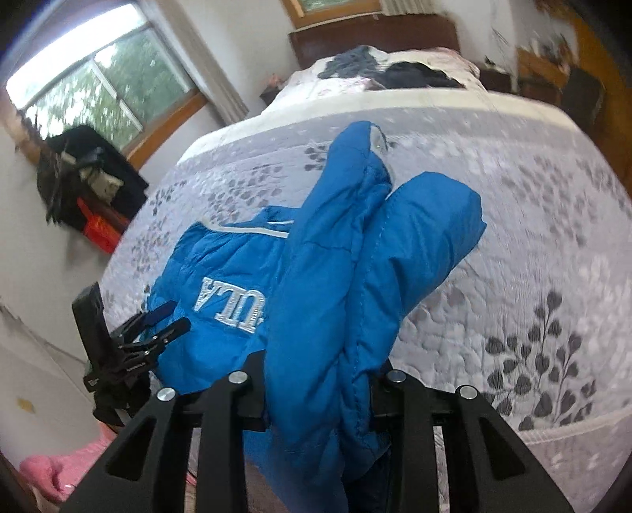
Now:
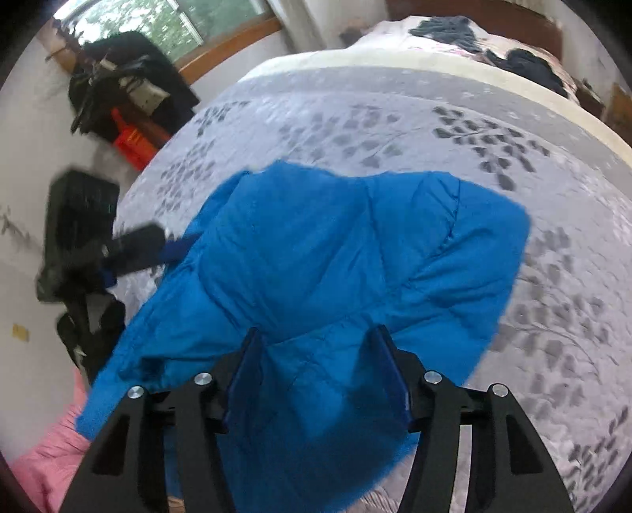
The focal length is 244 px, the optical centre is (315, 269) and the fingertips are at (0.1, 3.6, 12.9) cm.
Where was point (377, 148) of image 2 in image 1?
[267, 193]
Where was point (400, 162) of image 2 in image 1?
[280, 197]
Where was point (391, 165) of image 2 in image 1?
[274, 201]
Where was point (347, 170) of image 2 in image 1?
[249, 214]
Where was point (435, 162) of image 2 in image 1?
[302, 188]
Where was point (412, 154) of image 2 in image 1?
[288, 189]
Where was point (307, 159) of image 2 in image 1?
[226, 214]
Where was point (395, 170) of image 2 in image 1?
[276, 204]
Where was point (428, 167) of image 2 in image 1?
[298, 194]
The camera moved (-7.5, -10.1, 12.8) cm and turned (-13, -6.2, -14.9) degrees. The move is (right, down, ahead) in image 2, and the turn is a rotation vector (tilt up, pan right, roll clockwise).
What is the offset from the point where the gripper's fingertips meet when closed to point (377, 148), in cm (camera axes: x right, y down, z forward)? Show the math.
In image 1: (267, 193)
Lens distortion: too large to triangulate
Depth ≈ 28.3 cm
Right of the camera ≈ 8.0 cm
Down from the camera ≈ -15.8 cm
Offset = (right, down, depth) - fingertips = (8.0, -15.8, 28.3) - (0.1, 3.6, 12.9) = (7.9, -19.4, 15.4) cm
Between the fingers? no
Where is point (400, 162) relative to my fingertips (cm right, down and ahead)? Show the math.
In image 1: (280, 197)
Lens distortion: too large to triangulate
Depth ≈ 26.3 cm
Right of the camera ≈ 10.4 cm
Down from the camera ≈ -13.1 cm
Offset = (right, down, depth) - fingertips = (10.4, -13.1, 26.3) - (0.1, 3.6, 12.9) = (10.3, -16.7, 13.4) cm
Between the fingers? no
